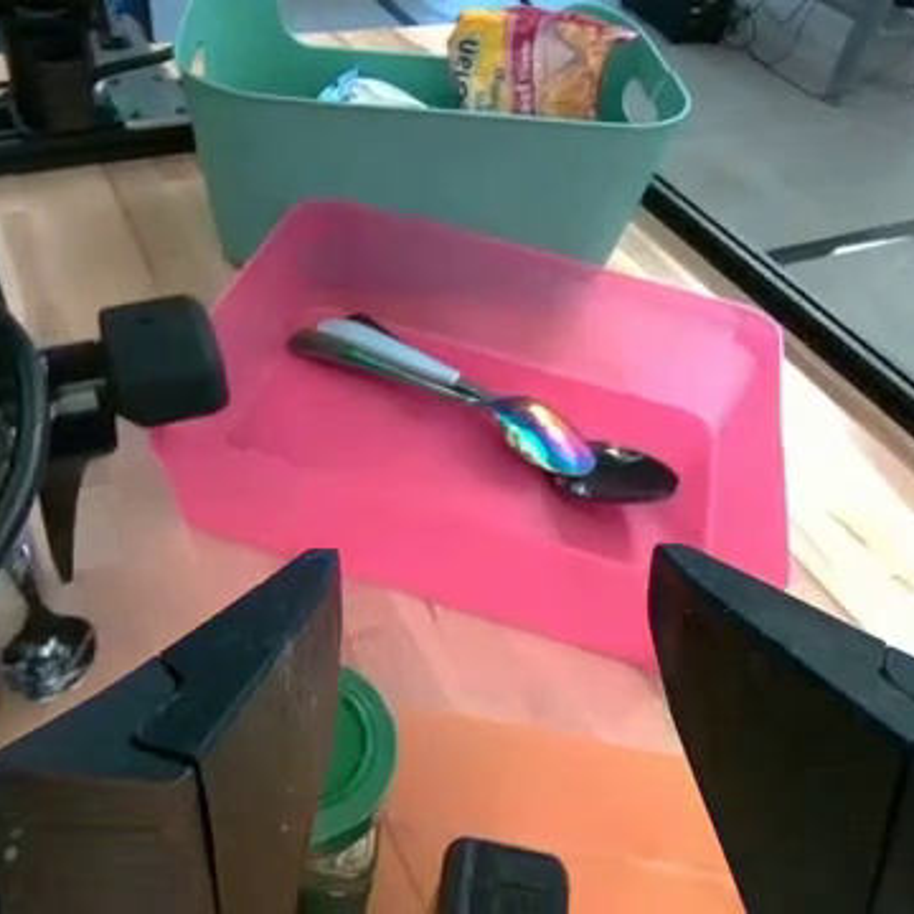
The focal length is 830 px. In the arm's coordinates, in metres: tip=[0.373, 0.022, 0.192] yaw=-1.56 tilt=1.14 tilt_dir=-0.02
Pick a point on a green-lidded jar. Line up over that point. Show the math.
Green-lidded jar: pixel (356, 801)
Where the gripper would land: (452, 892)
Gap right in the image ≈ -0.023 m
Gap up in the image ≈ 0.010 m
Image right, in the arm's axes = (cos(yaw), sin(yaw)) = (cos(-1.56), sin(-1.56)) = (0.011, -1.000)
Image up, in the arm's axes = (-sin(yaw), cos(yaw)) = (1.000, 0.011)
Move = gap right * image right + gap up * image up = -0.023 * (0.011, -1.000) + 0.010 * (1.000, 0.011) = (0.010, 0.023) m
New position = tip + move = (0.373, 0.022) + (0.010, 0.023) = (0.383, 0.045) m
Distance to move = sqrt(0.010^2 + 0.023^2) = 0.025 m
Lined up before moving (within 0.02 m)? 0.025 >= 0.02, so no
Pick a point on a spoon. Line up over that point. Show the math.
Spoon: pixel (628, 481)
Where the gripper would land: (452, 892)
Gap right in the image ≈ 0.090 m
Gap up in the image ≈ 0.202 m
Image right, in the arm's axes = (cos(yaw), sin(yaw)) = (cos(-1.56), sin(-1.56)) = (0.011, -1.000)
Image up, in the arm's axes = (-sin(yaw), cos(yaw)) = (1.000, 0.011)
Move = gap right * image right + gap up * image up = 0.090 * (0.011, -1.000) + 0.202 * (1.000, 0.011) = (0.203, -0.088) m
New position = tip + move = (0.373, 0.022) + (0.203, -0.088) = (0.576, -0.066) m
Distance to move = sqrt(0.203^2 + (-0.088)^2) = 0.221 m
Lined up before moving (within 0.02 m)? 0.221 >= 0.02, so no
